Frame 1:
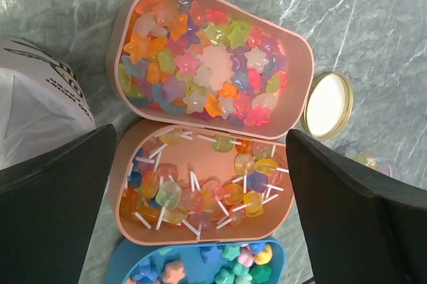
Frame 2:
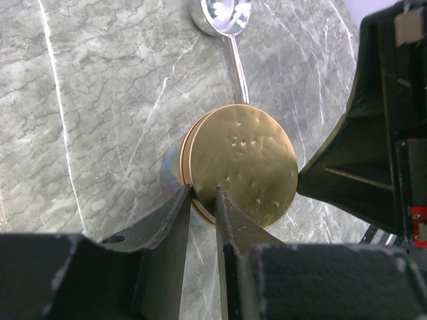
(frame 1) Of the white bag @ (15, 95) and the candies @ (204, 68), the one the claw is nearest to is the white bag.
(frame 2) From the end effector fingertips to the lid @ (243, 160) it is 1.4 inches.
